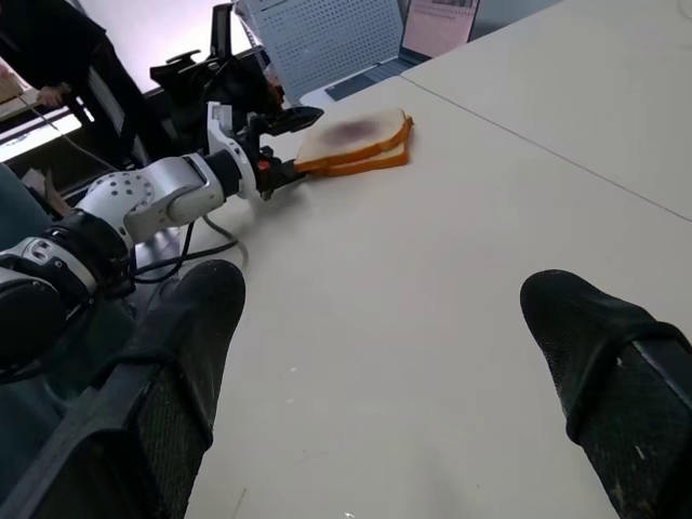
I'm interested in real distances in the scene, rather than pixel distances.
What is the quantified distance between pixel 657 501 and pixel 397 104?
62.0cm

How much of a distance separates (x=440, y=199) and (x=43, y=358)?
0.355 meters

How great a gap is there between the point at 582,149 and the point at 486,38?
0.413 meters

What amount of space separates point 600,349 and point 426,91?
61.6 centimetres

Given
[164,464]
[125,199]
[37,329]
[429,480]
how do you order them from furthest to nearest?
[125,199]
[37,329]
[429,480]
[164,464]

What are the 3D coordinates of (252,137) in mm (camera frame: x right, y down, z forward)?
(-94, -133, 459)

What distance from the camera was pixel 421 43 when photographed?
1.092m

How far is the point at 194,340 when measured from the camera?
0.075 meters

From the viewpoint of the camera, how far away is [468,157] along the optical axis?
0.453 meters

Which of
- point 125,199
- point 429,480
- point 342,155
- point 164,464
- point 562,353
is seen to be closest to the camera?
point 164,464

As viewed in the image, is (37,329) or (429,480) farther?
(37,329)

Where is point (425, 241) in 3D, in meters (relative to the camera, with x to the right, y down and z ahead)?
(0.074, -0.017, 0.371)

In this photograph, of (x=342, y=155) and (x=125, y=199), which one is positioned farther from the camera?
(x=342, y=155)

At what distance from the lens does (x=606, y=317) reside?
0.242 feet

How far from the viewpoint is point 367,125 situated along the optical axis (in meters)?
0.545

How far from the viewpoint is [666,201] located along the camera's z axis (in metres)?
0.317

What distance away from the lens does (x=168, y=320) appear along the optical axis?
0.248 ft

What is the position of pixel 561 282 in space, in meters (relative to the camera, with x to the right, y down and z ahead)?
(0.048, 0.005, 0.092)

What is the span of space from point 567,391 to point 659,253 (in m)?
0.267

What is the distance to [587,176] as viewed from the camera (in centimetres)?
36.7

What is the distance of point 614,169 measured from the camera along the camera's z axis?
36.3cm
